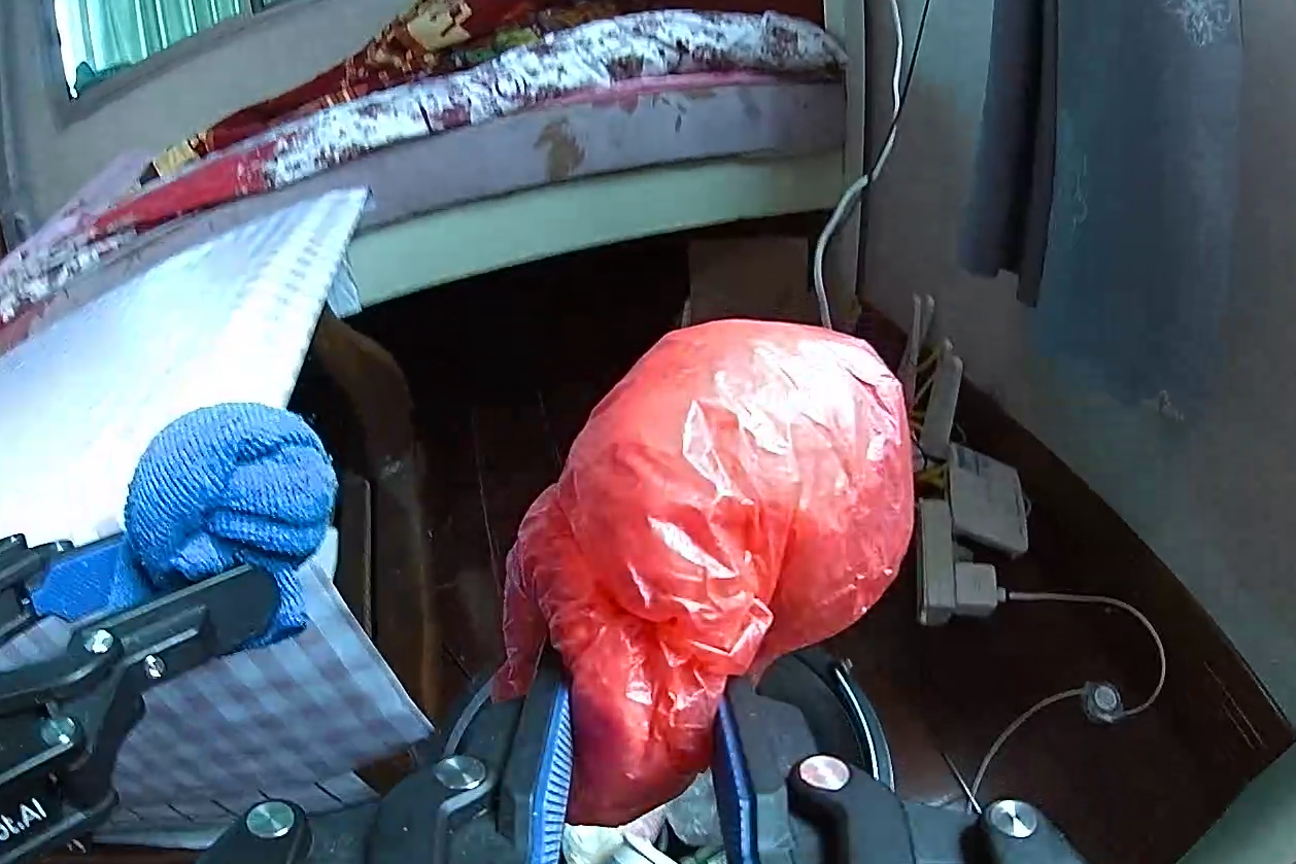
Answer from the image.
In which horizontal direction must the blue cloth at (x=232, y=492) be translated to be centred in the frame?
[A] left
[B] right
B
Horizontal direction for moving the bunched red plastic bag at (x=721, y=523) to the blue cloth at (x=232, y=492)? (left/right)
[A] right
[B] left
B
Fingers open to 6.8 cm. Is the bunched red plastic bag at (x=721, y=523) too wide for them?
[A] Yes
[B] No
B
